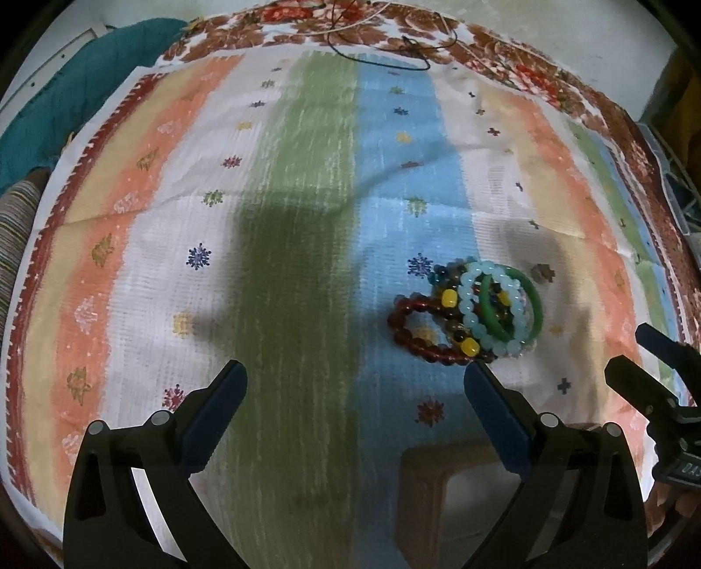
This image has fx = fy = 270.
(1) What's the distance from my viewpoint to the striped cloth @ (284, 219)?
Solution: Roughly 21.9 cm
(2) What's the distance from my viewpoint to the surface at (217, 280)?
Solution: Roughly 19.1 cm
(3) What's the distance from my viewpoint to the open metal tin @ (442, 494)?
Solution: Roughly 9.9 cm
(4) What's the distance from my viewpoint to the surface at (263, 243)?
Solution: Roughly 20.9 cm
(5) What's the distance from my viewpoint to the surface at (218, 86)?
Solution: Roughly 29.4 cm
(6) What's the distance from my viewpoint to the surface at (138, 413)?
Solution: Roughly 14.0 cm
